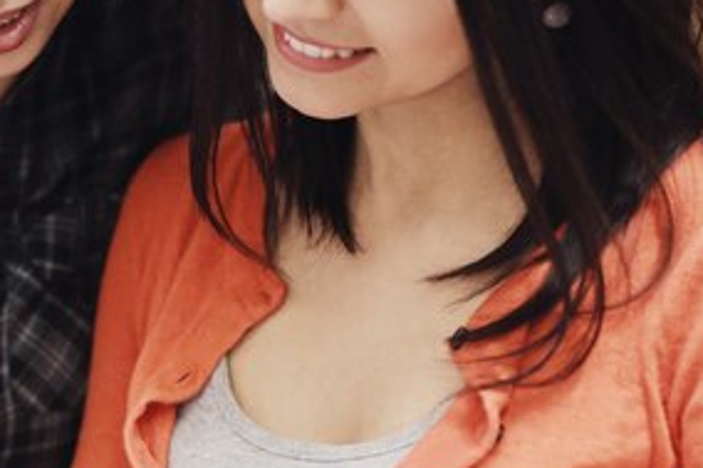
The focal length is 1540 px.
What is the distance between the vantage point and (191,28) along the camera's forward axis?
3.30 feet

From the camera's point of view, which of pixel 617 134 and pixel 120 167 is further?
pixel 120 167

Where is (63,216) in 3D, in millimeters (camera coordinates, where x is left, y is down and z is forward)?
(210, -12, 1112)

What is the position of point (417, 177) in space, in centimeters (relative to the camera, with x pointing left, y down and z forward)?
(-4, -4, 97)

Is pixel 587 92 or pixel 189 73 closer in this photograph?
pixel 587 92

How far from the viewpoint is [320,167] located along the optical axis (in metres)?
1.00

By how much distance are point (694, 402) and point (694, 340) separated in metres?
0.03

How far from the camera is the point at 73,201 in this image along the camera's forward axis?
112 centimetres

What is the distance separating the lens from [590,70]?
33.9 inches

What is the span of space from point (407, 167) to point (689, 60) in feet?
0.62

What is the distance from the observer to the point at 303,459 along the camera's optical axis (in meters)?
0.92

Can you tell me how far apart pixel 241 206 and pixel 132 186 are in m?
0.10

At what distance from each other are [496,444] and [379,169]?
21 cm

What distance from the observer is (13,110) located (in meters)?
1.10

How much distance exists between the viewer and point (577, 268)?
2.85ft

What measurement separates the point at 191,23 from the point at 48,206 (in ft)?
0.66

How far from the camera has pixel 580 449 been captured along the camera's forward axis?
2.80 feet

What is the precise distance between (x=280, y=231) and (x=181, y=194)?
0.26 ft

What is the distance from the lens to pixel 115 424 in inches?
41.3

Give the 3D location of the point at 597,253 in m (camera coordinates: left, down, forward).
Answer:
(-0.13, 0.01, 0.86)
